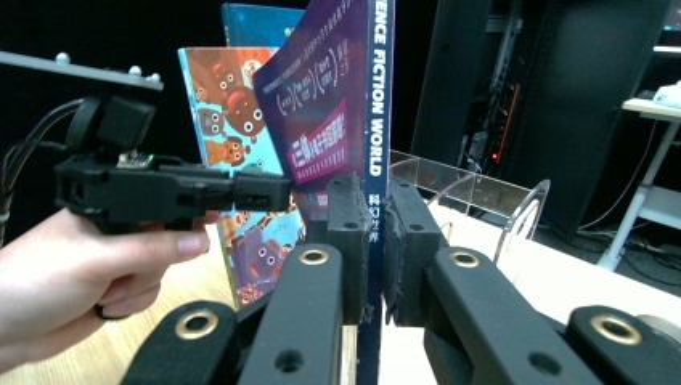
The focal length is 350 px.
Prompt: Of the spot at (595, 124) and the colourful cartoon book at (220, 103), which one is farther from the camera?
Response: The spot at (595, 124) is more distant.

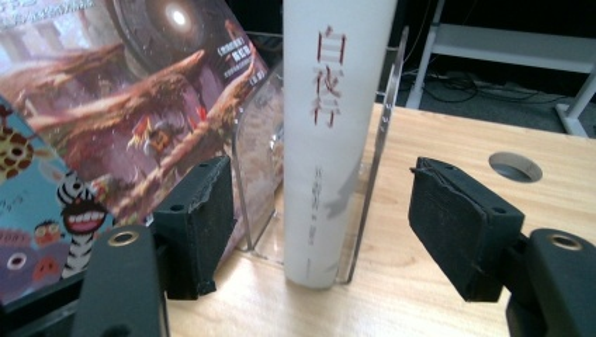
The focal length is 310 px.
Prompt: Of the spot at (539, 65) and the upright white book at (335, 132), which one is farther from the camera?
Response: The spot at (539, 65) is more distant.

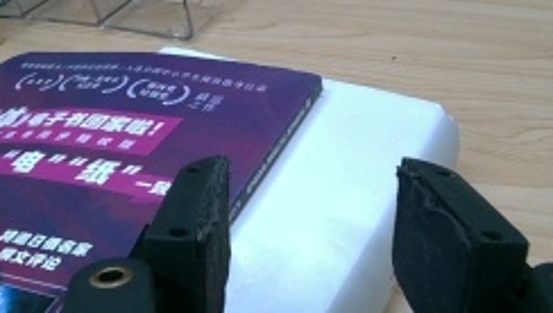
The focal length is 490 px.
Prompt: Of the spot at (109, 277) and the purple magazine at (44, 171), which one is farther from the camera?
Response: The purple magazine at (44, 171) is more distant.

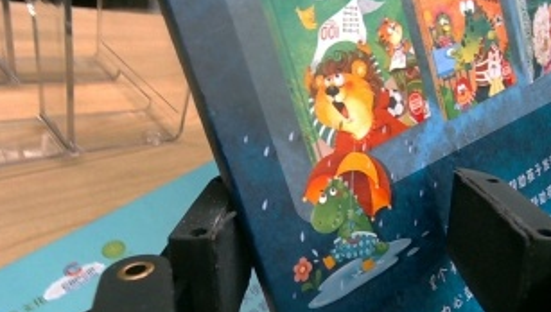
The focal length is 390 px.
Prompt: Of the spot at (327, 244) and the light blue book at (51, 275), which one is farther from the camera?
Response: The light blue book at (51, 275) is more distant.

